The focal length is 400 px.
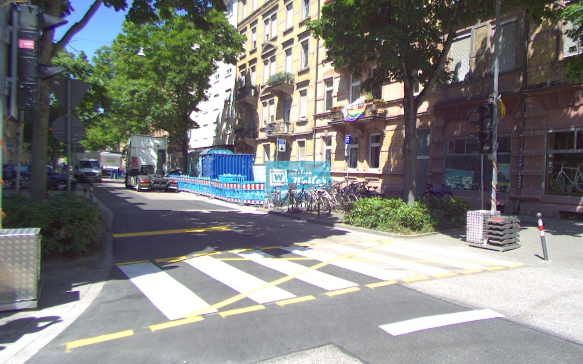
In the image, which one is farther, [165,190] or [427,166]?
[165,190]

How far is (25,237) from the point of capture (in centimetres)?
623

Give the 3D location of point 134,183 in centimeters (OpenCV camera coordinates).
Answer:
(-1003, 6, 2634)

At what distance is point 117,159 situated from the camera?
2927 centimetres

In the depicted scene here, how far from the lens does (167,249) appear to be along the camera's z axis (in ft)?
25.3

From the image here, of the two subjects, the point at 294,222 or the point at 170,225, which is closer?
the point at 170,225

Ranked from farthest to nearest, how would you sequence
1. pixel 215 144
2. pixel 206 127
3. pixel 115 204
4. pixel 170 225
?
pixel 206 127, pixel 215 144, pixel 115 204, pixel 170 225

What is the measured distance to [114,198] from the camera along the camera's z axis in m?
20.2

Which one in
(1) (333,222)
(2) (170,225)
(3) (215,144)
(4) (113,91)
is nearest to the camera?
(2) (170,225)

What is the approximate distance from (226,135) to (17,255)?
3271 centimetres

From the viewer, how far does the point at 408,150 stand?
1882 cm

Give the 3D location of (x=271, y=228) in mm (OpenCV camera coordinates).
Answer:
(-553, 1244, 11107)

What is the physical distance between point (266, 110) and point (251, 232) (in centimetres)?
2230

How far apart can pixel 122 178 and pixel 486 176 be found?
22028 millimetres

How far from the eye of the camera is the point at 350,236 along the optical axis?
403 inches

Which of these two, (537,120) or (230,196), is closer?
(537,120)

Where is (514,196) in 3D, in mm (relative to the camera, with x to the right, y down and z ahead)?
(8638, 560, 14816)

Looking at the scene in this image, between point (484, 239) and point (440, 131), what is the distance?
31.3ft

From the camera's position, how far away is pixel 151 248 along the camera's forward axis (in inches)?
312

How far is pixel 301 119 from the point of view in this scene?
27003mm

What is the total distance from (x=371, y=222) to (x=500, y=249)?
3.53m

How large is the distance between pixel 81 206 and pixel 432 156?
1456 centimetres

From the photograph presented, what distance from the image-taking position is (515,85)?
1407 centimetres
